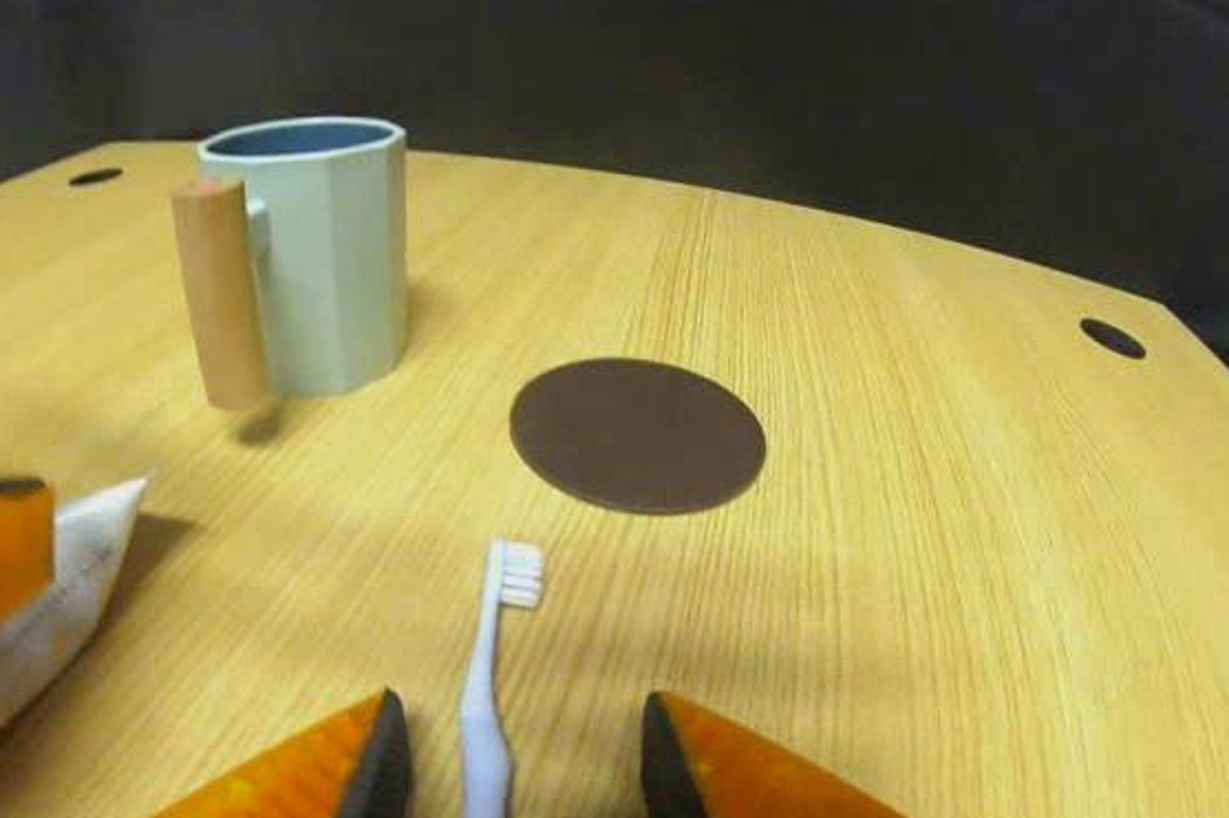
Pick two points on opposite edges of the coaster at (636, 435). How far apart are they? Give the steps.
Real span: about 8.7 cm
Edges: (513, 436), (764, 436)
Span in pixels = 764 - 513 = 251 px
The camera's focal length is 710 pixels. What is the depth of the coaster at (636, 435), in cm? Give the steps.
Depth = focal length * real span / span in pixels = 710 * 8.7 / 251 = 24.6 cm
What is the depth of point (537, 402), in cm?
24.6
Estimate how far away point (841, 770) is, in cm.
12.9
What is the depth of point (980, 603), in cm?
16.9
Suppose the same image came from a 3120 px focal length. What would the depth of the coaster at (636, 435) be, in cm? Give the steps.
Depth = focal length * real span / span in pixels = 3120 * 8.7 / 251 = 108.1 cm
